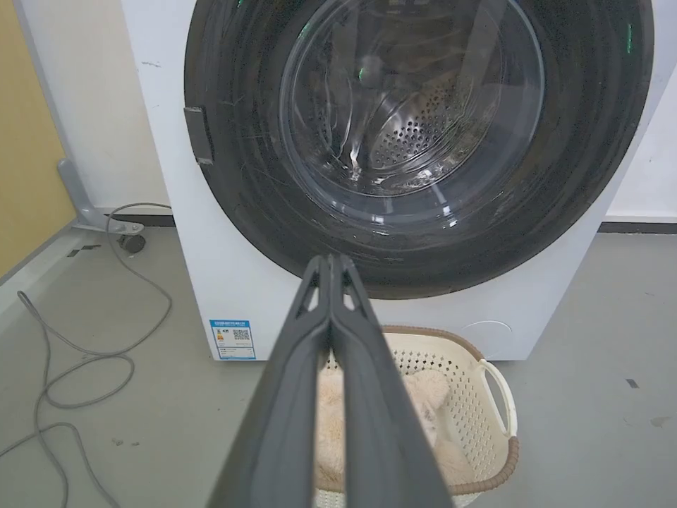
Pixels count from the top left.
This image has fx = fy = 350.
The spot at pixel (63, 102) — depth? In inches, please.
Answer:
roughly 35.9 in
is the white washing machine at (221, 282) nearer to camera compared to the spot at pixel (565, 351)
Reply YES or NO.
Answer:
YES
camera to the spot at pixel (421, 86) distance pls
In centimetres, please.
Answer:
roughly 43.8 cm
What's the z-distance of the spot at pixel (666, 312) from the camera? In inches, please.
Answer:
roughly 33.4 in
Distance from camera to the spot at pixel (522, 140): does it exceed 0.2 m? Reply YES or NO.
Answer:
YES
